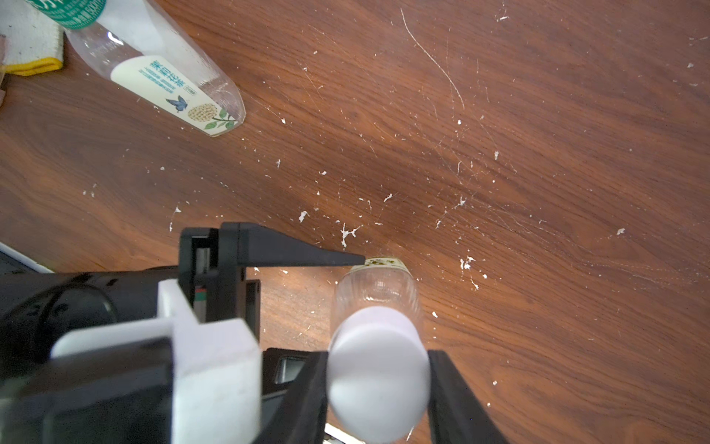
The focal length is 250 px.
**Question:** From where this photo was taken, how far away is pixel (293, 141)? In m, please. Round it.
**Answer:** 0.32 m

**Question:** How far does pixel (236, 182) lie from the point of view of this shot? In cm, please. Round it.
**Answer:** 31 cm

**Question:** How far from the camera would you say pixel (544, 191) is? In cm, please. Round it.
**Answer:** 31 cm

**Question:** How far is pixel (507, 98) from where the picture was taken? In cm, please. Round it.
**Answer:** 32 cm

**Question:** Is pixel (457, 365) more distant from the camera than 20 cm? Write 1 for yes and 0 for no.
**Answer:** 1

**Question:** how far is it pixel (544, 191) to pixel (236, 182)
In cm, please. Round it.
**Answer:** 38 cm

